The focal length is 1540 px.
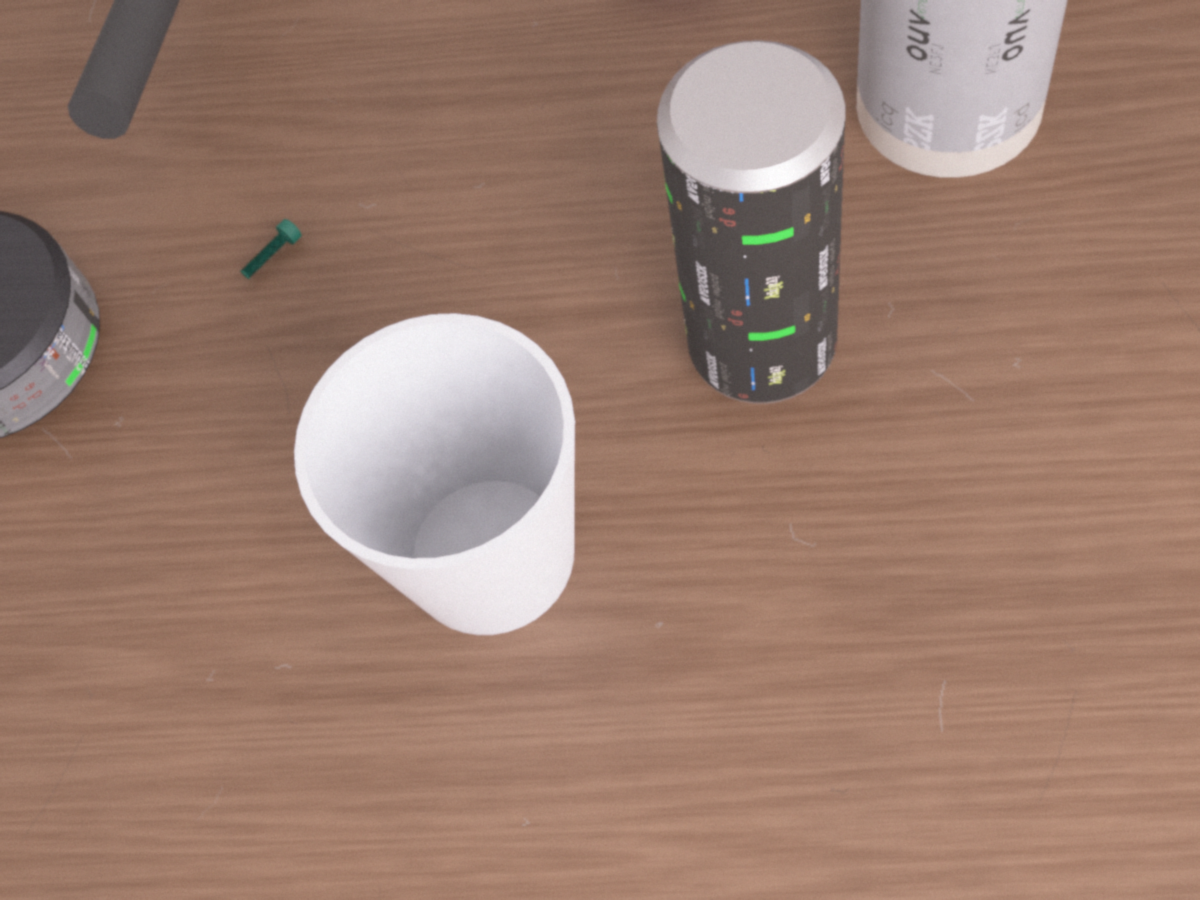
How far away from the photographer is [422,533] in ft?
1.744

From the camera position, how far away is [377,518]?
0.500m

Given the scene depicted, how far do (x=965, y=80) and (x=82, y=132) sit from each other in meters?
0.354

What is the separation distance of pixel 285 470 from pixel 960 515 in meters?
0.237

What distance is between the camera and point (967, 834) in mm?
470

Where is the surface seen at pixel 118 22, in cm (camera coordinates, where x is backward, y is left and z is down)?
(-56.6, 17.6, -15.7)

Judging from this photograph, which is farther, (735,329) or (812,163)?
(735,329)

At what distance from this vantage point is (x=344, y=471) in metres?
0.478

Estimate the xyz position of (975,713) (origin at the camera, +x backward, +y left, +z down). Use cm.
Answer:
(-48.6, -11.8, 8.3)

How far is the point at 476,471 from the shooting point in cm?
53.2

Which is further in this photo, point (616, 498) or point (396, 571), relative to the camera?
point (616, 498)

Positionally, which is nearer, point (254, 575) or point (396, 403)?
point (396, 403)

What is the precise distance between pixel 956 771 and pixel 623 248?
226 mm

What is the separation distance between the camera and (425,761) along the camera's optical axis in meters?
0.500

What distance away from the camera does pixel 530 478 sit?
0.527 meters

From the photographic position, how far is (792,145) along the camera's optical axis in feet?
1.398

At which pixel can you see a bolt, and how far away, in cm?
(273, 247), 59.0 cm

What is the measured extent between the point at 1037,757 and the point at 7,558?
0.359m
